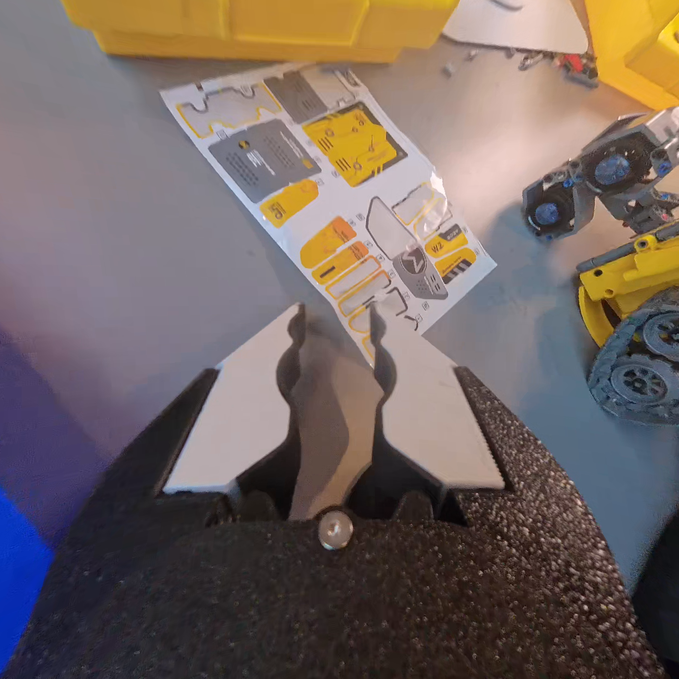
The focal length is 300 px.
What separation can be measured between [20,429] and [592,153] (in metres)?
0.32

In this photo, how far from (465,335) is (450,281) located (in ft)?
0.12

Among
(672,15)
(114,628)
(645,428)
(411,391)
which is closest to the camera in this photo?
(114,628)

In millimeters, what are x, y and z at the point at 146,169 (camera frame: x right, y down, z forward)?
(-98, -87, 155)

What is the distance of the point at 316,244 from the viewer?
176mm

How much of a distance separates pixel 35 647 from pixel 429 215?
0.770ft

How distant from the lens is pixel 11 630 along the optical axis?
103 millimetres

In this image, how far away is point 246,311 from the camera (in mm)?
156

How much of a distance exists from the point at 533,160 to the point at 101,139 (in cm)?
31.1

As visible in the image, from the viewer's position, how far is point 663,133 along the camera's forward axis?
0.531 feet

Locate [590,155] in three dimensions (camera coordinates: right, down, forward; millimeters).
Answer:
(155, -113, 183)

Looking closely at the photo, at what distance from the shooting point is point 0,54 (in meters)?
0.14

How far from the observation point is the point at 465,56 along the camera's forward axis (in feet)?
0.85

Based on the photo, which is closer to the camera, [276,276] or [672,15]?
[276,276]

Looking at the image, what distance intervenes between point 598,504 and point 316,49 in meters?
0.34

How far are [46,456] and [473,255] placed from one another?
25.2 centimetres

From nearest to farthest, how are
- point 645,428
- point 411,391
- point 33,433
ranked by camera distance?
point 411,391
point 33,433
point 645,428

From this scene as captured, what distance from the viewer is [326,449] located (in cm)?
15.4

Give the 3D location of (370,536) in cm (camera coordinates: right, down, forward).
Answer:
(0.5, 3.3, 5.1)

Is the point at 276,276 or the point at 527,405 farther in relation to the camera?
the point at 527,405

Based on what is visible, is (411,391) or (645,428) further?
(645,428)

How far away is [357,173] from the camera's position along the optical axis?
196mm

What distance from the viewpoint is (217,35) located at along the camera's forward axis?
0.15m
